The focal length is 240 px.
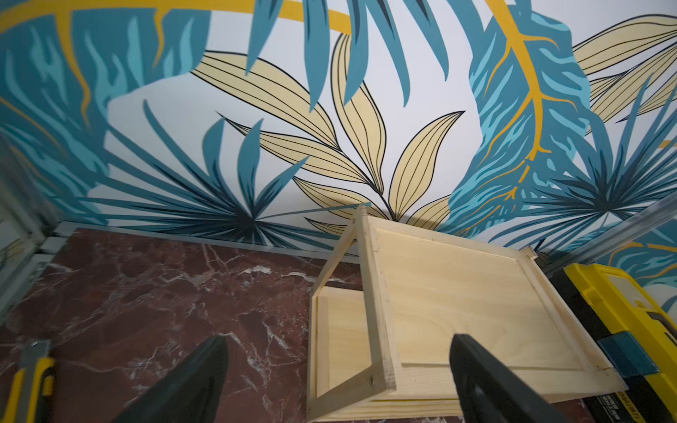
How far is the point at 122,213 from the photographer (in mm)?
399

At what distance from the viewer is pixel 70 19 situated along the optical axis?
0.23m

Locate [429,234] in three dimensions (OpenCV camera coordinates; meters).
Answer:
(0.128, 0.031, 0.332)

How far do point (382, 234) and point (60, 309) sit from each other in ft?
1.42

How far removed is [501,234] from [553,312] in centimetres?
29.5

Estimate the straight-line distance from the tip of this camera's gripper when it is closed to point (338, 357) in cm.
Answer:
32.7

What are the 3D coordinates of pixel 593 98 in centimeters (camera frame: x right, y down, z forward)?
(38.8, -16.0, 35.8)

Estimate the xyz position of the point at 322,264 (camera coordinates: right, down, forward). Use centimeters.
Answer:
(-3.2, 10.7, 50.2)

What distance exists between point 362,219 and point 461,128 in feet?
0.73

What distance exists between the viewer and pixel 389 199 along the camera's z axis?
0.45 meters

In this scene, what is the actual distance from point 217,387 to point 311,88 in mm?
293

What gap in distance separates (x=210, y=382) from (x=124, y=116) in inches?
13.63

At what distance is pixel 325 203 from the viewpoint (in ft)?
1.44

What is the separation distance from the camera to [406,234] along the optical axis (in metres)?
0.32

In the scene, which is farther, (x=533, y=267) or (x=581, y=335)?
(x=533, y=267)

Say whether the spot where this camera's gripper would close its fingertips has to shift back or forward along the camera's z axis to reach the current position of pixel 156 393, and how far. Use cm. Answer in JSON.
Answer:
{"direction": "back", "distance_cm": 3.1}

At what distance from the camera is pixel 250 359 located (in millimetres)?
349

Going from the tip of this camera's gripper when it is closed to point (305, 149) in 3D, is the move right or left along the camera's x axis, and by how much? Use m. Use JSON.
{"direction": "left", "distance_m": 0.048}

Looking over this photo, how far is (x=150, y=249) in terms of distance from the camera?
1.302 ft

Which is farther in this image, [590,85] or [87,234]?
[87,234]

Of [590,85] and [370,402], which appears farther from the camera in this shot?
[590,85]

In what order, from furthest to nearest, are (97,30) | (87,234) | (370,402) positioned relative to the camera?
(87,234) → (97,30) → (370,402)

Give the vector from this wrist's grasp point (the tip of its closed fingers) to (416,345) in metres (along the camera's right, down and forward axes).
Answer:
(0.074, 0.070, 0.130)

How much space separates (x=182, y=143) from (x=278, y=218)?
190mm

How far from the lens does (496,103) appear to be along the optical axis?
34.5 centimetres

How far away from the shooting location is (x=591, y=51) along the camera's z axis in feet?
1.02

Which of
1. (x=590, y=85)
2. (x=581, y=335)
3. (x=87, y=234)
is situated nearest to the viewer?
(x=581, y=335)
